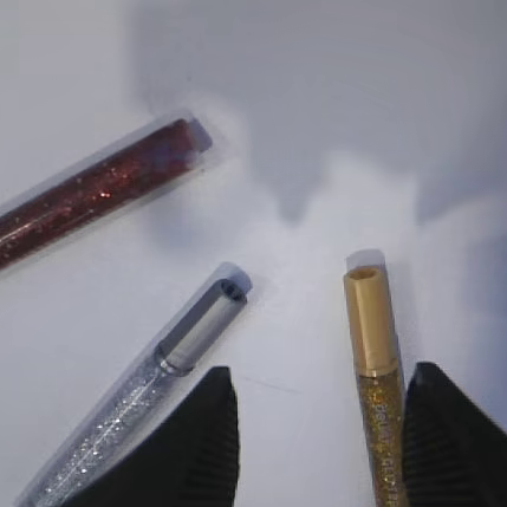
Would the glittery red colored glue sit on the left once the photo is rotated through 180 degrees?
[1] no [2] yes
1
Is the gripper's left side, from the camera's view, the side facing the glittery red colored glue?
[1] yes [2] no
1
